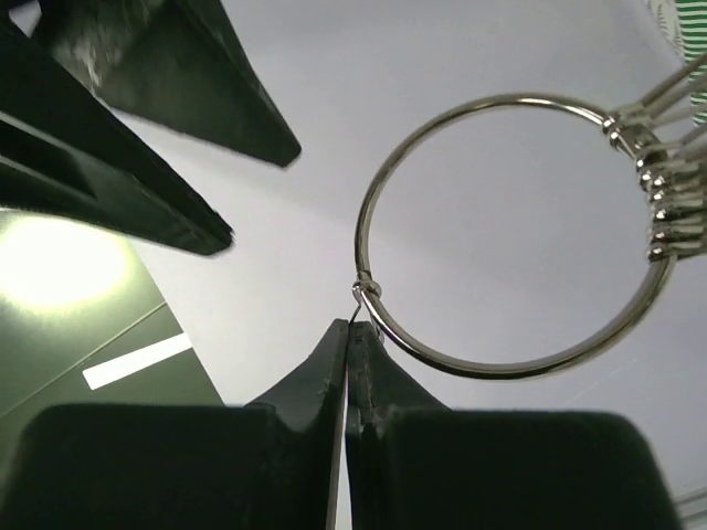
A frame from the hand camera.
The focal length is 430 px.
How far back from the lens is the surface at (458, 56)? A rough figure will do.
The surface at (458, 56) sits about 66 cm away.
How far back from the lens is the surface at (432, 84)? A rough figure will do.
The surface at (432, 84) sits about 67 cm away.
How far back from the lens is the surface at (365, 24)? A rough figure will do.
The surface at (365, 24) sits about 68 cm away.
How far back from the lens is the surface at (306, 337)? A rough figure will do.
The surface at (306, 337) sits about 77 cm away.
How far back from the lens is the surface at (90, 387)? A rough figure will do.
The surface at (90, 387) sits about 98 cm away.
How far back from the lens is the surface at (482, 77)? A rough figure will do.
The surface at (482, 77) sits about 65 cm away.
